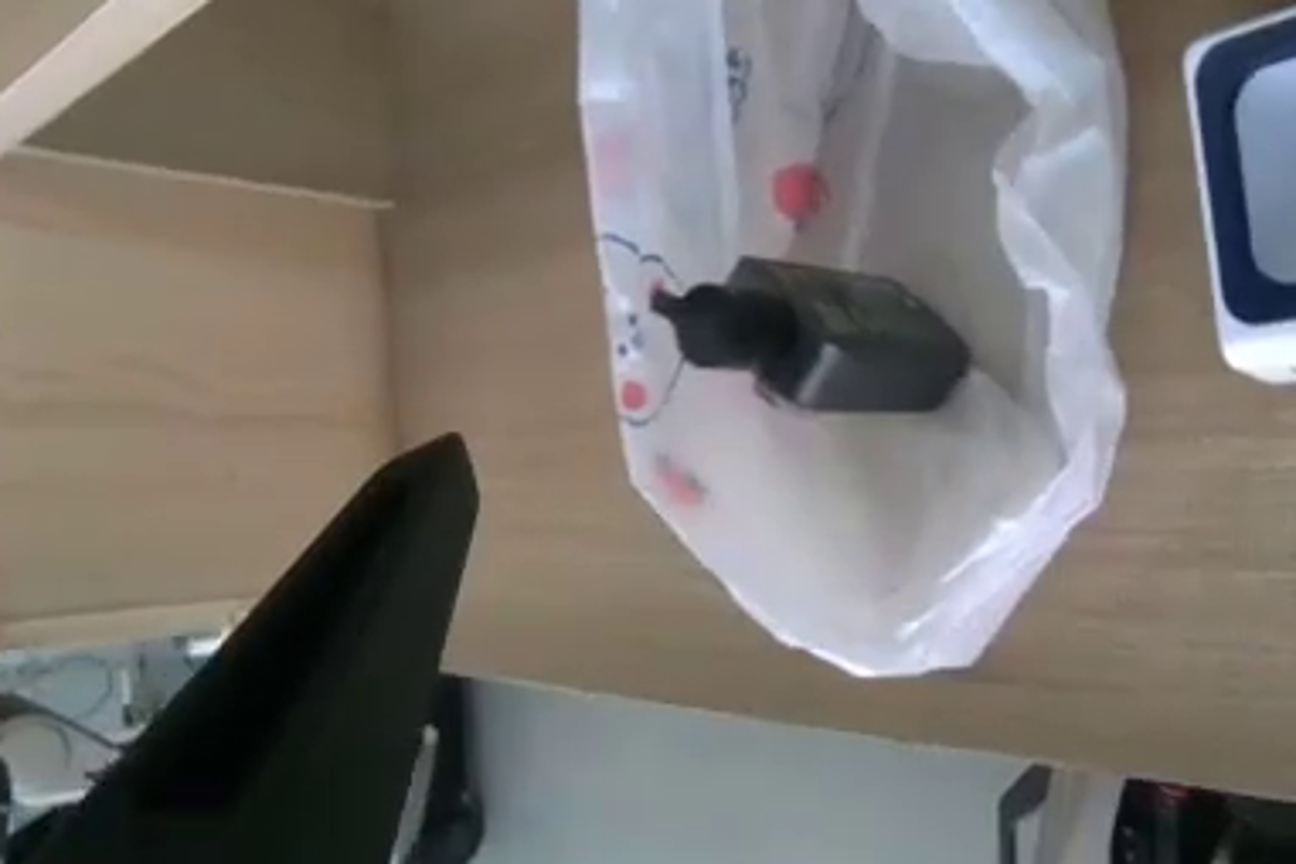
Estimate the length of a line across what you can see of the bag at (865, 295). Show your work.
Real span: about 19.7 cm
Endpoints: (607, 295), (1110, 295)
Apparent span = 1110 - 607 = 503 px
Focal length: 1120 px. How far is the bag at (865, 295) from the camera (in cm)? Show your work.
Depth = focal length * real span / apparent span = 1120 * 19.7 / 503 = 43.9 cm
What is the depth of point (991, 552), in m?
0.410
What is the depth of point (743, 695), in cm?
56.8
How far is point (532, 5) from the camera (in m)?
0.667
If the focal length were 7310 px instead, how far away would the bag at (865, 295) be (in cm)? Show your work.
Depth = focal length * real span / apparent span = 7310 * 19.7 / 503 = 286.3 cm
